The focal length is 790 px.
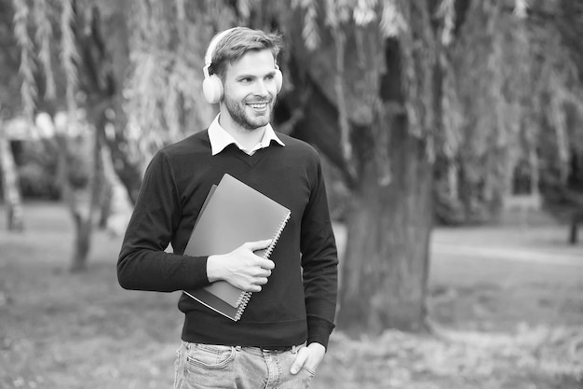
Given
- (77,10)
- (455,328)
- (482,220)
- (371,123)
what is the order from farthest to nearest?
(482,220) > (455,328) > (371,123) > (77,10)

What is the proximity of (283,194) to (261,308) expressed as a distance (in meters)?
0.32

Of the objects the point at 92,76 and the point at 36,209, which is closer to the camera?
the point at 92,76

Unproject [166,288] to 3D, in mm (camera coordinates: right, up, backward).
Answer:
(-341, -256, -2152)

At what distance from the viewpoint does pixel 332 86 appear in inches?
249

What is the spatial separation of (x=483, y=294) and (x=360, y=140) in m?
4.17

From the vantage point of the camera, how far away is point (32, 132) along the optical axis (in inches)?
193

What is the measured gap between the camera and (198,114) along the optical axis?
15.4 ft

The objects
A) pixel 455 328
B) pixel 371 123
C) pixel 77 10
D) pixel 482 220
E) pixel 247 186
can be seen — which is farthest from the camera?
pixel 482 220

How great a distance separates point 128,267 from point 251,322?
0.37m

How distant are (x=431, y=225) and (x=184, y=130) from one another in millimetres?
2992

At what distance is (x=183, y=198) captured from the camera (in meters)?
2.17

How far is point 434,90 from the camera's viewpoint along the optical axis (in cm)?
617

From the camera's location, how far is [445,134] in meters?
5.85

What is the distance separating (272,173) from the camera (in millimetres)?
2230

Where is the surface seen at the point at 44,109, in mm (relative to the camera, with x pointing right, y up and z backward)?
(-2378, 815, -7602)

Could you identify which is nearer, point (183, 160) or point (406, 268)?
point (183, 160)

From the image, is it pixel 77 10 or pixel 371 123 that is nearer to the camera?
pixel 77 10

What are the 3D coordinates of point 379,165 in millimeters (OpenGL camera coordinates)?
(724, 237, -6500)

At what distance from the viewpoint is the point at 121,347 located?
6.60 meters

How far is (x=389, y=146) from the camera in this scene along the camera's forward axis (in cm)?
669

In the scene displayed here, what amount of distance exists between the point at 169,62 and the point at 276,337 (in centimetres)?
295

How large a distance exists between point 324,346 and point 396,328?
463 centimetres
